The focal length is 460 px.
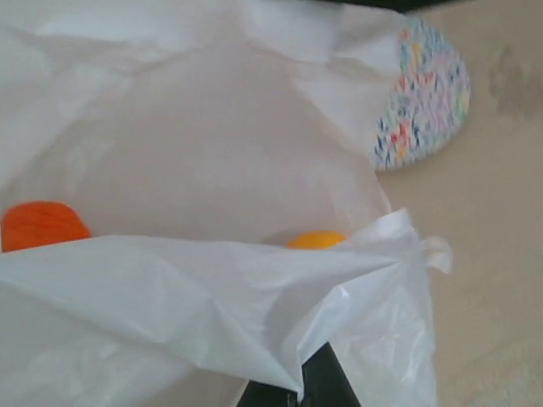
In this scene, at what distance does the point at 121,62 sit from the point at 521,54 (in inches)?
17.68

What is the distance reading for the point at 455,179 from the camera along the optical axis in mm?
411

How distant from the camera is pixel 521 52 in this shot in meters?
0.504

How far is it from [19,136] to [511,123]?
0.431m

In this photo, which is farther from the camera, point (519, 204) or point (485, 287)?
point (519, 204)

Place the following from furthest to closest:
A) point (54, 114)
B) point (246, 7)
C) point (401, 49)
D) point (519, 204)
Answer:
1. point (401, 49)
2. point (519, 204)
3. point (54, 114)
4. point (246, 7)

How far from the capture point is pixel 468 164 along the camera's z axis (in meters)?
0.420

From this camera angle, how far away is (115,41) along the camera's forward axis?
264 mm

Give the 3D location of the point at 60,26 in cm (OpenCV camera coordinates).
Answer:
(-11.9, -10.0, 25.9)

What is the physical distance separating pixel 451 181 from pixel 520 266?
0.093 meters

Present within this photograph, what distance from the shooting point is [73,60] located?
0.270 metres

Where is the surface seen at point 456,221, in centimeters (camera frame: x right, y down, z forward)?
(16.1, 1.6, 38.7)

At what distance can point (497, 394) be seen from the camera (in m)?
0.314

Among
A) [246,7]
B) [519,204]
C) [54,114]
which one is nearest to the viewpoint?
[246,7]

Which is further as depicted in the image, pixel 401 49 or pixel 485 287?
pixel 401 49

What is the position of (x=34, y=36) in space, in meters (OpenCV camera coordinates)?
(-0.134, -0.094, 0.259)

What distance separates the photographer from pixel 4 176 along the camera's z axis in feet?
0.839

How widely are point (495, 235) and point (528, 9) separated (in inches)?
13.49

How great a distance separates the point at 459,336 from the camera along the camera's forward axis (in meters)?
0.336

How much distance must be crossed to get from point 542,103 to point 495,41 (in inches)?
4.02

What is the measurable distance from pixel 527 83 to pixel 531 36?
84 millimetres

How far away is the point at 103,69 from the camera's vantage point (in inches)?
10.79
